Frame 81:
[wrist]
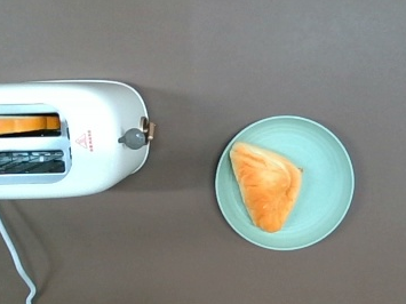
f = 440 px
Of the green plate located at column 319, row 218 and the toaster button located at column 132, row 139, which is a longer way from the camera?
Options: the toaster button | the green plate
the green plate
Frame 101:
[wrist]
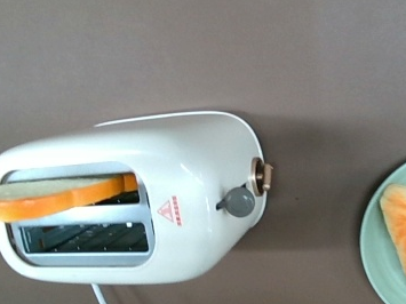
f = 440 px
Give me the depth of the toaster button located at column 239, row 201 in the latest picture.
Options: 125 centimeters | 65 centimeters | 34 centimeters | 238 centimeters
34 centimeters
